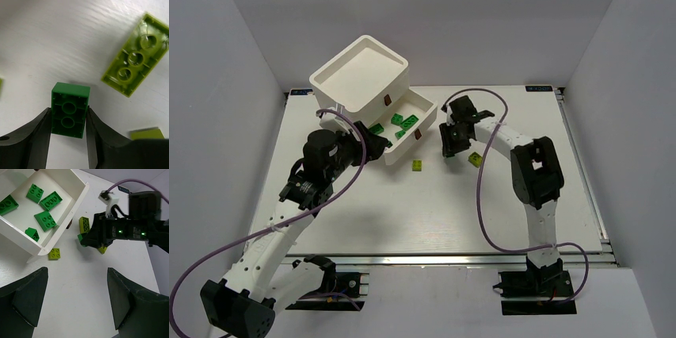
How far ahead along the tool axis is the long yellow-green brick at pixel (139, 54) from the TCP, in meters? Answer: 0.025
Could you tell me how far to the left or right the long yellow-green brick at pixel (139, 54) is from the fingers, in meters? Answer: 0.060 right
